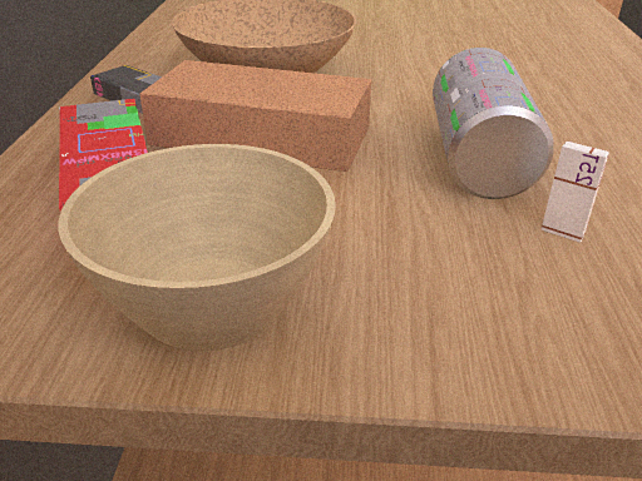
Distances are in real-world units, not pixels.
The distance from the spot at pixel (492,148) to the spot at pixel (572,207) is 0.061 m.
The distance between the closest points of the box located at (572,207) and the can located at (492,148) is 0.026 m.
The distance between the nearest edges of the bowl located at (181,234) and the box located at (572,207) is 0.142 m.
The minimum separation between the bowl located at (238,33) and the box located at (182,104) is 0.010 m.
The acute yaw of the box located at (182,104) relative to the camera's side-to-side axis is 15 deg.
